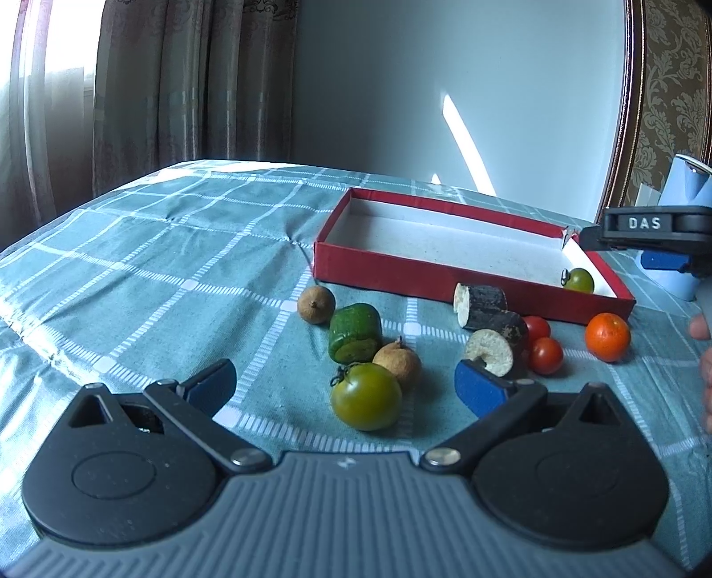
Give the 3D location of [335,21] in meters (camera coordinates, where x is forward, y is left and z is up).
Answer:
(0.985, 0.040, 1.000)

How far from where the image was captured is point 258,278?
0.869 ft

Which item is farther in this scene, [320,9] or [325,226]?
[320,9]

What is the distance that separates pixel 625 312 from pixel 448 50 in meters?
1.058

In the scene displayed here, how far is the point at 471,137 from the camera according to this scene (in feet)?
3.298

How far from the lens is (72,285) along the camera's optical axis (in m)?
0.222

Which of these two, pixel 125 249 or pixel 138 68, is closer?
pixel 125 249

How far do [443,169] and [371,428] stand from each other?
111.5 cm

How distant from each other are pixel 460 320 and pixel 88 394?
0.773 feet

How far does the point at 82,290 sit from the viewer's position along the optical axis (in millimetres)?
219

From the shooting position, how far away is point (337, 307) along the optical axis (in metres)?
0.249

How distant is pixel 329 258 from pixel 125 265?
196 mm

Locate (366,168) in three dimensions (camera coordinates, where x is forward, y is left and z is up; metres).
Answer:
(1.226, -0.081, 0.436)

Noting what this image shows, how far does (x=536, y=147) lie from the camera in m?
0.908

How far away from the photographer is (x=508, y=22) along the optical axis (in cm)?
75.2

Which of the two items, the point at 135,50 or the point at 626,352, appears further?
the point at 135,50

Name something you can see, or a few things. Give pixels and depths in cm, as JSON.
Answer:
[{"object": "big green tomato", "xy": [366, 396], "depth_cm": 14.5}, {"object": "orange fruit", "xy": [608, 337], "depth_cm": 20.2}, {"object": "table", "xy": [134, 267], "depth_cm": 26.2}, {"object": "green chunk", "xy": [355, 339], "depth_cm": 18.5}]

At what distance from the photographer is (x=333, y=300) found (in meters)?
0.224
